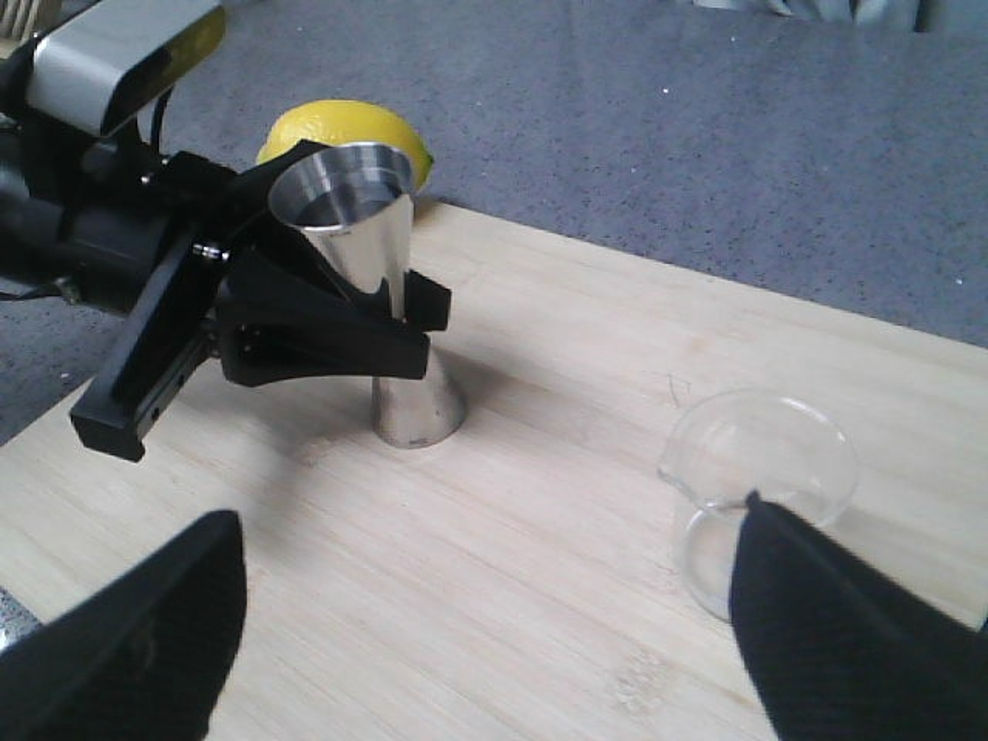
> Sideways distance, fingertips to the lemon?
I'd say 3.3 inches left.
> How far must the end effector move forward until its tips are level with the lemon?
12.0 inches ahead.
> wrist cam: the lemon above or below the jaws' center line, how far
Estimate: 1.8 inches up.
